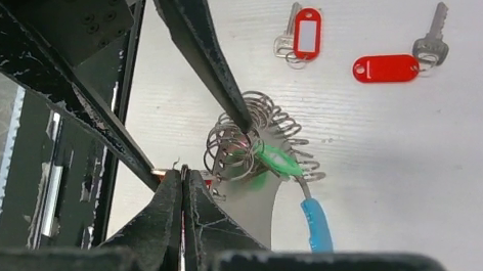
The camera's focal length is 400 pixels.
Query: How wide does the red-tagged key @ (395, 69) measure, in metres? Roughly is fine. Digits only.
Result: 0.02
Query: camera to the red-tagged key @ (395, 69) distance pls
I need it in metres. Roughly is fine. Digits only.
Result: 0.32
